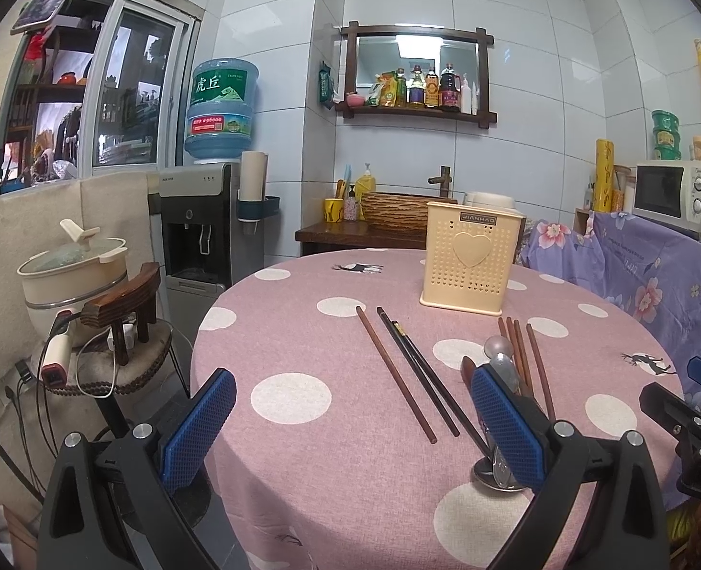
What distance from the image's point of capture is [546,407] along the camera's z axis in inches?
8.46

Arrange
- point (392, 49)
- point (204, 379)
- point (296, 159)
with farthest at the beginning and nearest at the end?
1. point (392, 49)
2. point (296, 159)
3. point (204, 379)

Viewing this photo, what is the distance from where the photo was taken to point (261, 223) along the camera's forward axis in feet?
3.68

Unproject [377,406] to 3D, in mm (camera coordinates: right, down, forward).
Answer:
(23, 103, 235)

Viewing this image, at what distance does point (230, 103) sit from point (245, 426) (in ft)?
3.34

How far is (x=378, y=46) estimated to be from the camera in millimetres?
1144

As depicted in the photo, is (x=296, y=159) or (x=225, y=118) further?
(x=296, y=159)

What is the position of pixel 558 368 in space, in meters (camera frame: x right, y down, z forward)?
(0.245, 0.098, 0.273)

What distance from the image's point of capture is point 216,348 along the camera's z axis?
302 millimetres

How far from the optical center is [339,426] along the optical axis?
8.30 inches

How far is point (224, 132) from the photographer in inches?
33.27

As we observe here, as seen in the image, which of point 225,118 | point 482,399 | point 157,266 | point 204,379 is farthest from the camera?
point 225,118

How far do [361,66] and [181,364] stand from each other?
168.8 centimetres

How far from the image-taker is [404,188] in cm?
136.4

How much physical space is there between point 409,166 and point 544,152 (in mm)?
722

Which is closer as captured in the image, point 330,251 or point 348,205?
point 330,251

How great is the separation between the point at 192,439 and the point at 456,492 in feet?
0.55

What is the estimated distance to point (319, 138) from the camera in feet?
3.81

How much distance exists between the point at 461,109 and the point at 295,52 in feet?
2.52

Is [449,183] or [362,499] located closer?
[362,499]

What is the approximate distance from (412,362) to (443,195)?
3.757 ft

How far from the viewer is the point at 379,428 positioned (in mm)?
210

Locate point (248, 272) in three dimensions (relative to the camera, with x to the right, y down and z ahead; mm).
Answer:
(-394, -48, 1089)
